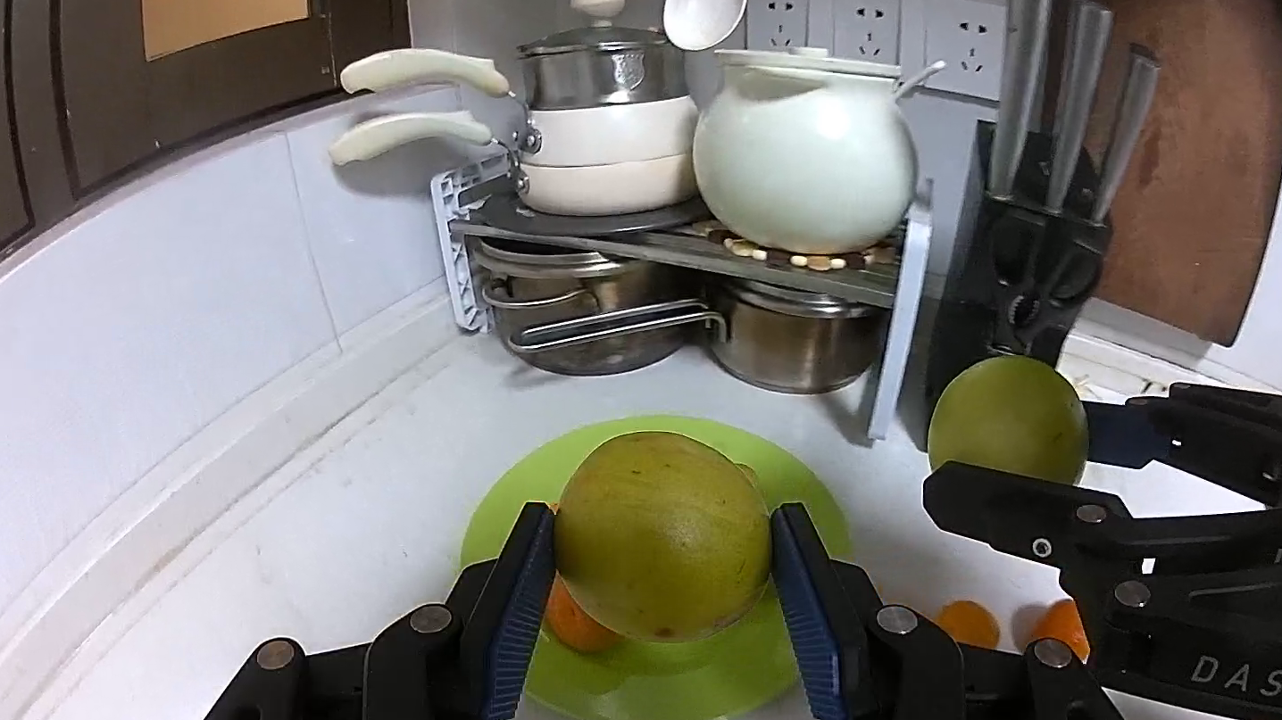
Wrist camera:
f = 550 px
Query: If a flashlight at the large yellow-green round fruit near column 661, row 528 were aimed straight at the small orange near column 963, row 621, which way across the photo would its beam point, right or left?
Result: Right
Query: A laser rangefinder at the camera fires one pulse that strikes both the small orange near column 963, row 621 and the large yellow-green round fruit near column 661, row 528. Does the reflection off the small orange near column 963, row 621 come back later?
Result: Yes
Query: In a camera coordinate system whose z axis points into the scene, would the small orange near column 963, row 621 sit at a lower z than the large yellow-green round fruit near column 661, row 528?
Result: No
